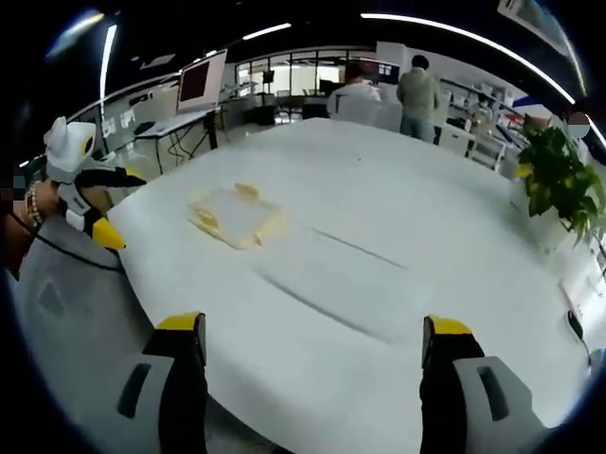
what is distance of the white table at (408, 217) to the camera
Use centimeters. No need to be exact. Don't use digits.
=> Thirty-four centimetres
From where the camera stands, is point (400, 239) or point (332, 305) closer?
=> Point (332, 305)
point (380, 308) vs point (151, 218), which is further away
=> Point (151, 218)
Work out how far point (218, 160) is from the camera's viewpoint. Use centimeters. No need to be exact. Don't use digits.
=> Fifty-six centimetres
